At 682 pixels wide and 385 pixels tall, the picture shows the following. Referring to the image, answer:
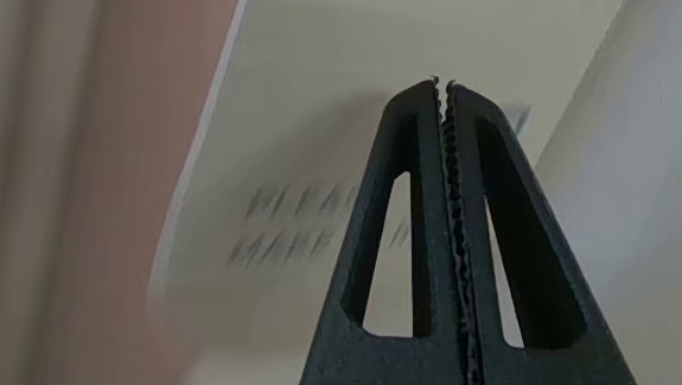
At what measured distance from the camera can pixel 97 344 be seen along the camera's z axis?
2.110 ft

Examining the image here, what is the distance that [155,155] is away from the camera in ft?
1.752

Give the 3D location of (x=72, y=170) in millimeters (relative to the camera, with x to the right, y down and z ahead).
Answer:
(-243, -21, 704)

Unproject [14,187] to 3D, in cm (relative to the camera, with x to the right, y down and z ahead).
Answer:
(-26.7, -0.5, 63.7)

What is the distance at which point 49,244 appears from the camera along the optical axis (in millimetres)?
740

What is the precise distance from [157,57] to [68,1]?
0.377 feet

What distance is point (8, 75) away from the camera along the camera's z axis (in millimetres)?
555

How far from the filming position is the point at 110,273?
61.7cm

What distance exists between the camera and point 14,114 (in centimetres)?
58.6

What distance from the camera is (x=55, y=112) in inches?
24.85

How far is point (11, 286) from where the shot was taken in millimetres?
716

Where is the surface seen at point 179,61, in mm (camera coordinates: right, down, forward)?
(-102, -84, 489)

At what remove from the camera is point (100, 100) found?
63.1 cm
